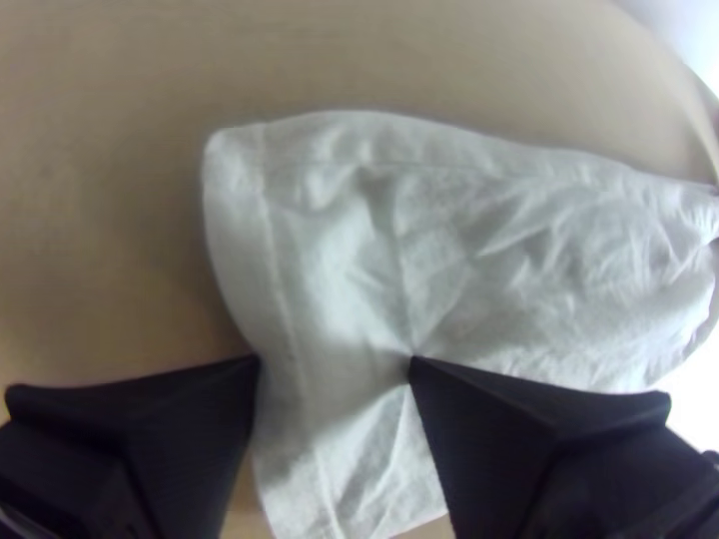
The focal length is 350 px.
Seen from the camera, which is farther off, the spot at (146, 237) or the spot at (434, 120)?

the spot at (434, 120)

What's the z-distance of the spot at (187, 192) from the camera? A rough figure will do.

about 116 millimetres

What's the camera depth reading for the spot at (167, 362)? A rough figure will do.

about 111 millimetres

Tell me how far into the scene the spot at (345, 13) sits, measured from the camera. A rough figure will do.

about 134 millimetres

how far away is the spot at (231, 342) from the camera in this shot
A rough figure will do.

about 117 millimetres

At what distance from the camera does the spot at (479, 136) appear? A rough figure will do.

about 142 millimetres

